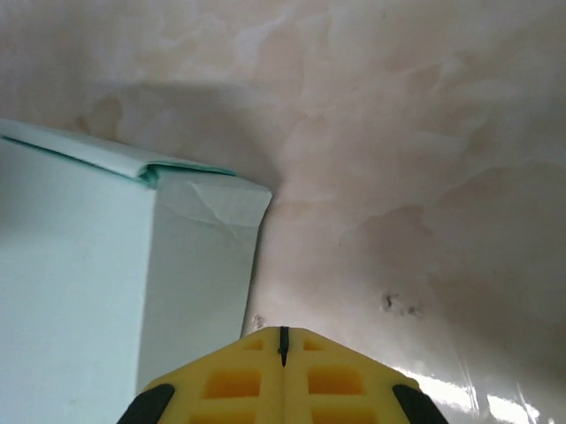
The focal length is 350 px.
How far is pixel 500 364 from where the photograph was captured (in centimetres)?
9.6

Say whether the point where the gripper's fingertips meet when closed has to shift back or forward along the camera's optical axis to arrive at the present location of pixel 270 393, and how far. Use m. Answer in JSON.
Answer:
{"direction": "back", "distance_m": 0.033}

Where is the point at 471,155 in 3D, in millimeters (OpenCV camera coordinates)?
(52, -16, 95)

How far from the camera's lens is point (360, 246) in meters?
0.11

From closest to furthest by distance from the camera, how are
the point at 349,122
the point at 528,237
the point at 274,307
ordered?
the point at 528,237 → the point at 349,122 → the point at 274,307

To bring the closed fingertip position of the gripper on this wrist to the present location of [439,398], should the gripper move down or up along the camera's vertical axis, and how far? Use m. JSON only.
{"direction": "down", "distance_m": 0.021}

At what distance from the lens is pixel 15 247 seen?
0.14m

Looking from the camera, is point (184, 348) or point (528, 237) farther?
point (184, 348)

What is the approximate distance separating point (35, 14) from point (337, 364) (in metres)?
0.24

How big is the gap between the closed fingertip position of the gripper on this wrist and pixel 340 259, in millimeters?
37

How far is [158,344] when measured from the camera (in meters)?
0.11

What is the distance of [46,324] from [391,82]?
0.485ft

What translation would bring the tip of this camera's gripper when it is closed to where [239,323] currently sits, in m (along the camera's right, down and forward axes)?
(-0.018, 0.007, 0.042)

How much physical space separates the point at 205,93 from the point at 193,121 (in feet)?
0.04

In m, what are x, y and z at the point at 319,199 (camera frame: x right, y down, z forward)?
(0.012, -0.006, 0.119)

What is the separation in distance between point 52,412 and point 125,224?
8.4 cm

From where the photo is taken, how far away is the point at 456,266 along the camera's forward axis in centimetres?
10.0

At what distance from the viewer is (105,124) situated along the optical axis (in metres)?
0.17

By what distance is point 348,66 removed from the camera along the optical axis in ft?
0.36

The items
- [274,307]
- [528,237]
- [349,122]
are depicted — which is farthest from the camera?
[274,307]

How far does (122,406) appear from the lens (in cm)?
11.2

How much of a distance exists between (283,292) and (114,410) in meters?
0.07

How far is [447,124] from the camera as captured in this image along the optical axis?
97 mm

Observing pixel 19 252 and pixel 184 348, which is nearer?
pixel 184 348

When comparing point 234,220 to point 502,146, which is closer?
point 502,146

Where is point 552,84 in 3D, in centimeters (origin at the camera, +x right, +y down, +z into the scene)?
(6.6, -3.2, 8.5)

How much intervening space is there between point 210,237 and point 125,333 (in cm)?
4.0
